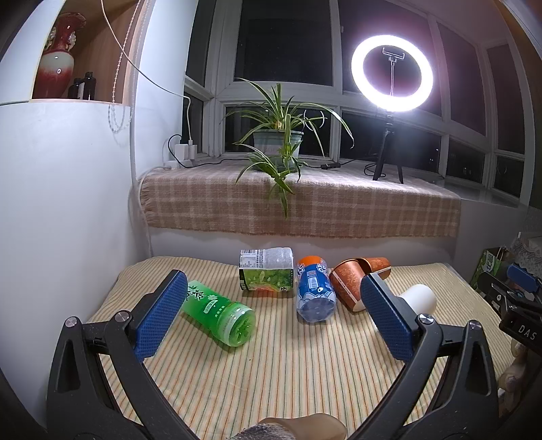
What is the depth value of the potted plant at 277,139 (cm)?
52.4 cm
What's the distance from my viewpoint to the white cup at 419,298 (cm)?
24.7 cm
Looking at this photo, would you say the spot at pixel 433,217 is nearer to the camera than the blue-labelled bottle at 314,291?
no
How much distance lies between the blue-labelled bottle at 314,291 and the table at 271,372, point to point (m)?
0.136 m
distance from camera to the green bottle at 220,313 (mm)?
246 mm
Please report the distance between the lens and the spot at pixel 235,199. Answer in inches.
18.1 in
